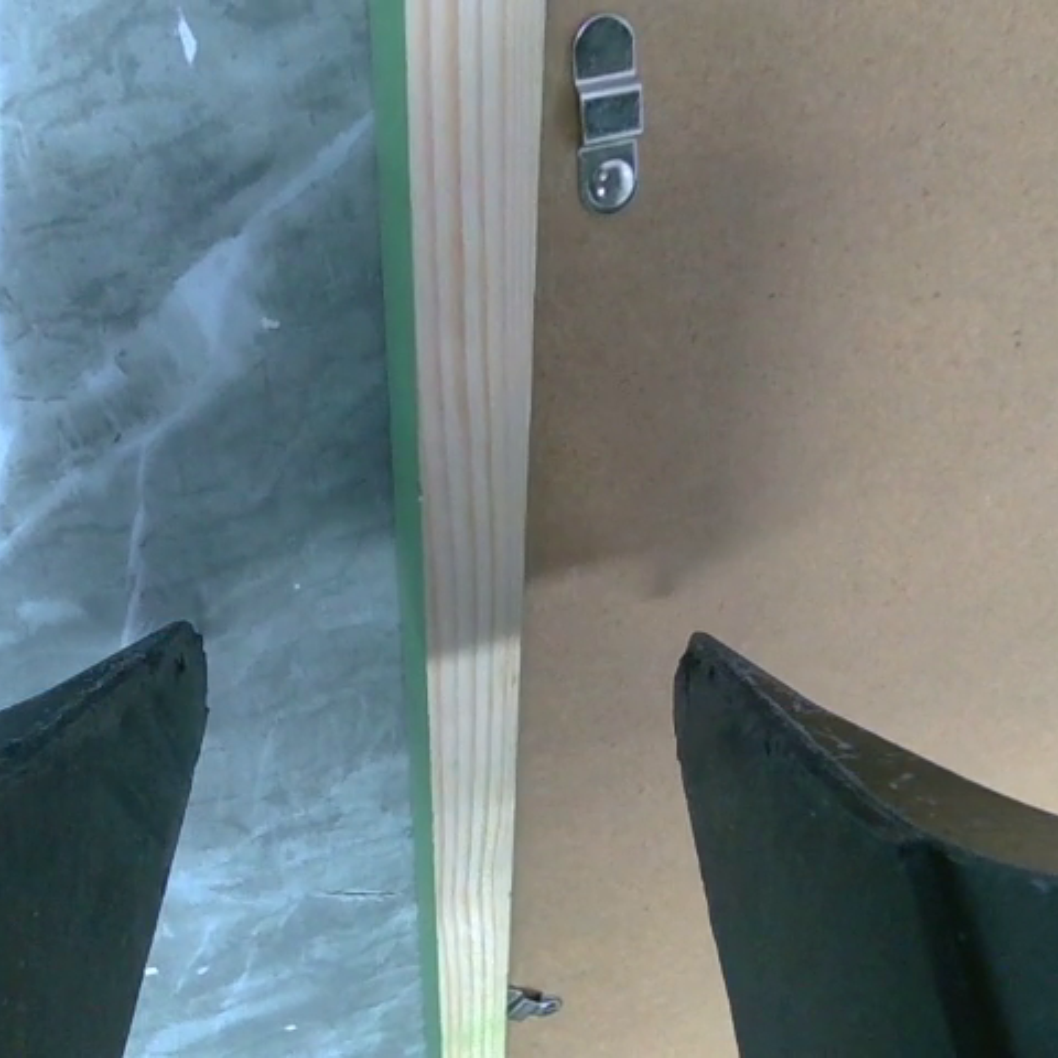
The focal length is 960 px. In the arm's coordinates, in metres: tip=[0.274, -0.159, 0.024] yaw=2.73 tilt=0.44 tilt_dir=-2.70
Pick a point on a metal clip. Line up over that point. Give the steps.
Metal clip: at (607, 82)
Going straight down, the gripper lands at: (423, 610)
Gap right in the image ≈ 0.027 m
Gap up in the image ≈ 0.078 m
Image right, in the arm's axes = (cos(yaw), sin(yaw)) = (cos(2.73), sin(2.73)) = (-0.916, 0.400)
Image up, in the arm's axes = (-sin(yaw), cos(yaw)) = (-0.400, -0.916)
Move = gap right * image right + gap up * image up = 0.027 * (-0.916, 0.400) + 0.078 * (-0.400, -0.916) = (-0.056, -0.061) m
Goal = tip + move = (0.274, -0.159) + (-0.056, -0.061) = (0.218, -0.220) m
Distance to move = sqrt((-0.056)^2 + (-0.061)^2) = 0.083 m
Lined up before moving (within 0.02 m)? 0.083 >= 0.02, so no
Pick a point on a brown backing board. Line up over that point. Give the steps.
Brown backing board: at (977, 375)
Going straight down, the gripper lands at: (423, 610)
Gap right in the image ≈ 0.104 m
Gap up in the image ≈ 0.028 m
Image right, in the arm's axes = (cos(yaw), sin(yaw)) = (cos(2.73), sin(2.73)) = (-0.916, 0.400)
Image up, in the arm's axes = (-sin(yaw), cos(yaw)) = (-0.400, -0.916)
Move = gap right * image right + gap up * image up = 0.104 * (-0.916, 0.400) + 0.028 * (-0.400, -0.916) = (-0.106, 0.016) m
Goal = tip + move = (0.274, -0.159) + (-0.106, 0.016) = (0.168, -0.143) m
Distance to move = sqrt((-0.106)^2 + 0.016^2) = 0.107 m
Lined up before moving (within 0.02 m)? 0.107 >= 0.02, so no
